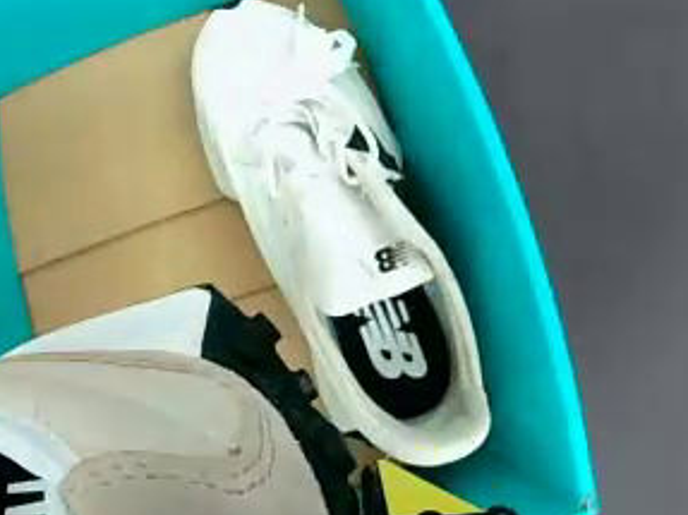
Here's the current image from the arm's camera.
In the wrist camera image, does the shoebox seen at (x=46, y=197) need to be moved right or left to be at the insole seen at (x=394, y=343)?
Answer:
right
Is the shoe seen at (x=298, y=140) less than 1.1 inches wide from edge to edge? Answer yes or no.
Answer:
no
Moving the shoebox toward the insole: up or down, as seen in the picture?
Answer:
down
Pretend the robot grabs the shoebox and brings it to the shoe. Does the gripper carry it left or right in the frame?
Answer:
right
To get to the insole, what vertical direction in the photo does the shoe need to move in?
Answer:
down
